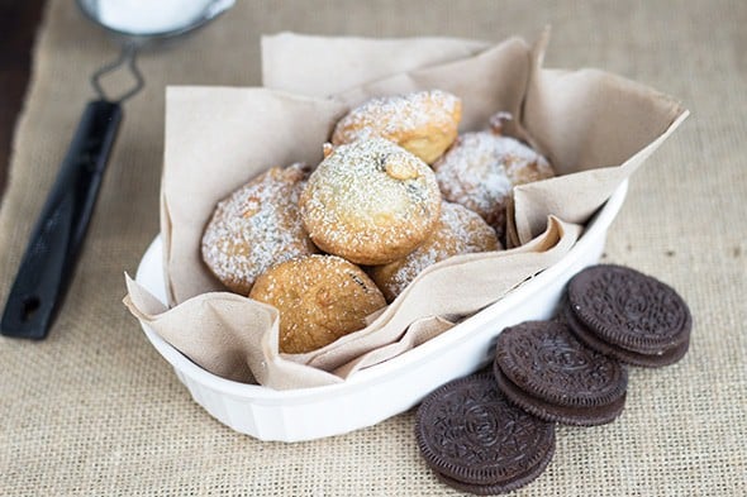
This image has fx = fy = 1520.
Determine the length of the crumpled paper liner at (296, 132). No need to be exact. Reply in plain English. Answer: 207mm or so.
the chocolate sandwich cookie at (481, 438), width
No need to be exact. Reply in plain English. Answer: About 46mm across.
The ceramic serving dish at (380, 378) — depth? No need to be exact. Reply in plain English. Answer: The camera is 489mm from the ceramic serving dish at (380, 378).
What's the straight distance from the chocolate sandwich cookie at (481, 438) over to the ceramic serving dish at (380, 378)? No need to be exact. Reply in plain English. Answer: About 39mm apart.
